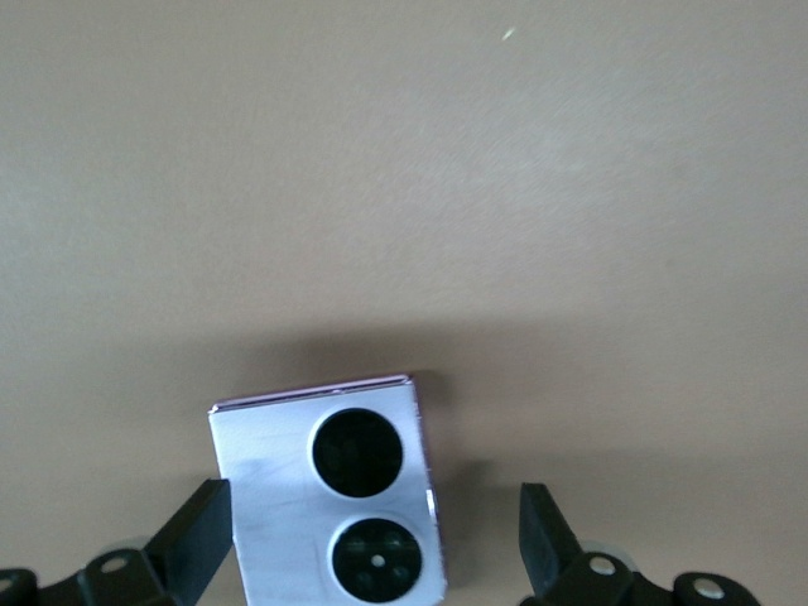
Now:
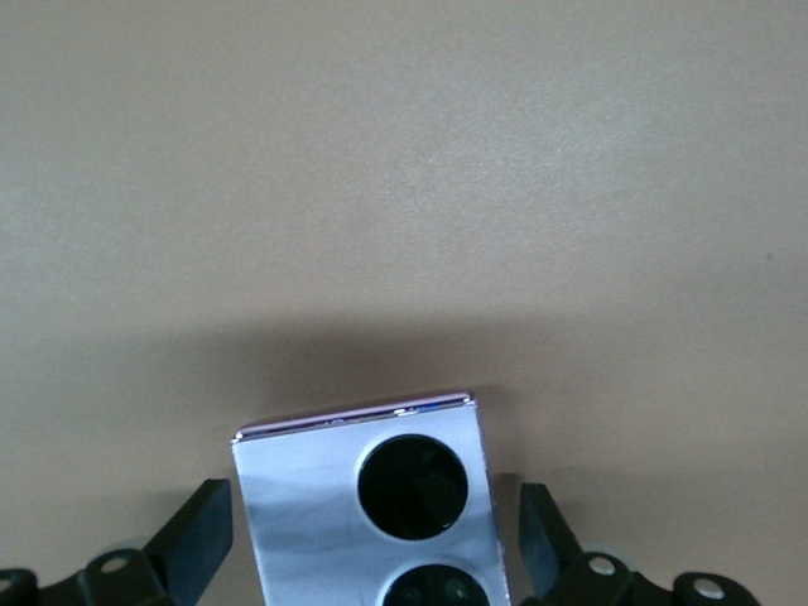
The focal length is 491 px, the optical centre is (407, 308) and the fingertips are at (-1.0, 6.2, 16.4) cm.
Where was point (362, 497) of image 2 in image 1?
[316, 460]
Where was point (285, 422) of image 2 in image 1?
[253, 397]
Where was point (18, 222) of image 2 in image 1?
[32, 226]
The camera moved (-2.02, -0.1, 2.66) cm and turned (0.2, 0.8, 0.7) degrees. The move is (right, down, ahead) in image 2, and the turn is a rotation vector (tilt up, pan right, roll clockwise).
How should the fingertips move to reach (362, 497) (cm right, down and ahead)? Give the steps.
In image 1: (316, 460)
Lens distortion: small
Corrected for the turn = (316, 460) rotated by (-0.2, -0.8, -0.7) degrees = (311, 463)
Parallax in x = 311 − 362 = -51 px
Pixels from centre = 311 − 407 = -96 px
Depth = (focal length × move right − pixels from centre × move ahead) ÷ parallax = (491 × (-2.02) − (-96) × 2.66) ÷ (-51) = (-991.82 − (-255.36)) ÷ (-51) = -736.46 ÷ (-51) = 14.4 cm
Right of the camera = (x − centre x) × depth ÷ focal length = (362 − 407) × 14.4 ÷ 491 = -1.3 cm
Down from the camera = (y − centre y) × depth ÷ focal length = (497 − 308) × 14.4 ÷ 491 = 5.5 cm
From the fingertips = (right, down, depth) − fingertips = (-1.3, 5.5, 14.4) − (-1.0, 6.2, 16.4) = (-0.3, -0.7, -2.0) cm
Between the fingers? yes
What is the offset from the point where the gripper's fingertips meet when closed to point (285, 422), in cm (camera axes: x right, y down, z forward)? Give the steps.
In image 1: (253, 397)
Lens distortion: small
Corrected for the turn = (253, 397) rotated by (-0.2, -0.8, -0.7) degrees = (246, 401)
Parallax in x = 246 − 285 = -39 px
Pixels from centre = 246 − 407 = -161 px
Depth = (focal length × move right − pixels from centre × move ahead) ÷ parallax = (491 × (-2.02) − (-161) × 2.66) ÷ (-39) = (-991.82 − (-428.26)) ÷ (-39) = -563.56 ÷ (-39) = 14.5 cm
Right of the camera = (x − centre x) × depth ÷ focal length = (285 − 407) × 14.5 ÷ 491 = -3.6 cm
Down from the camera = (y − centre y) × depth ÷ focal length = (422 − 308) × 14.5 ÷ 491 = 3.4 cm
From the fingertips = (right, down, depth) − fingertips = (-3.6, 3.4, 14.5) − (-1.0, 6.2, 16.4) = (-2.6, -2.8, -1.9) cm
Between the fingers? no
